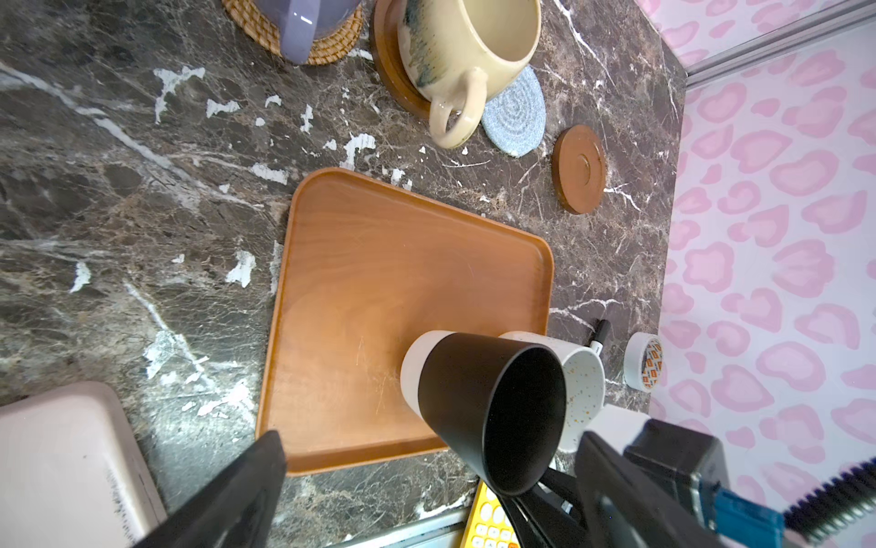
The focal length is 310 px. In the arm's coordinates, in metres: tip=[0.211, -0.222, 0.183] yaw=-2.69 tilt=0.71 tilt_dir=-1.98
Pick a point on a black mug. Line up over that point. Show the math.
Black mug: pixel (485, 387)
Spot straight below the gripper: (300, 339)
Offset right in the image ~ 0.080 m
Offset up in the image ~ -0.016 m
Image right, in the arm's axes = (cos(yaw), sin(yaw)) = (cos(-2.69), sin(-2.69)) = (-0.900, -0.436)
Image up, in the arm's axes = (-sin(yaw), cos(yaw)) = (0.436, -0.900)
Move = offset right * image right + offset up * image up = 0.080 * (-0.900, -0.436) + (-0.016) * (0.436, -0.900) = (-0.079, -0.020) m
New position = tip + move = (0.211, -0.222) + (-0.079, -0.020) = (0.132, -0.242) m
Distance to move = sqrt((-0.079)**2 + (-0.020)**2) = 0.081 m
Lined up before the move (within 0.02 m)? 0.081 >= 0.02, so no
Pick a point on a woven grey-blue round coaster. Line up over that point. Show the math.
Woven grey-blue round coaster: pixel (515, 117)
Spot straight below the gripper: (300, 339)
Offset right in the image ~ 0.230 m
Offset up in the image ~ 0.212 m
Image right, in the arm's axes = (cos(yaw), sin(yaw)) = (cos(-2.69), sin(-2.69)) = (-0.900, -0.436)
Image up, in the arm's axes = (-sin(yaw), cos(yaw)) = (0.436, -0.900)
Move = offset right * image right + offset up * image up = 0.230 * (-0.900, -0.436) + 0.212 * (0.436, -0.900) = (-0.115, -0.291) m
New position = tip + move = (0.211, -0.222) + (-0.115, -0.291) = (0.096, -0.513) m
Distance to move = sqrt((-0.115)**2 + (-0.291)**2) = 0.313 m
Lined up before the move (within 0.02 m)? 0.313 >= 0.02, so no
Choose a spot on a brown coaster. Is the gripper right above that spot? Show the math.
Brown coaster: pixel (579, 156)
Spot straight below the gripper: (300, 339)
Offset right in the image ~ 0.356 m
Offset up in the image ~ 0.191 m
Image right, in the arm's axes = (cos(yaw), sin(yaw)) = (cos(-2.69), sin(-2.69)) = (-0.900, -0.436)
Image up, in the arm's axes = (-sin(yaw), cos(yaw)) = (0.436, -0.900)
Move = offset right * image right + offset up * image up = 0.356 * (-0.900, -0.436) + 0.191 * (0.436, -0.900) = (-0.237, -0.327) m
New position = tip + move = (0.211, -0.222) + (-0.237, -0.327) = (-0.026, -0.549) m
Distance to move = sqrt((-0.237)**2 + (-0.327)**2) = 0.404 m
Lined up (within 0.02 m)? 0.404 >= 0.02, so no
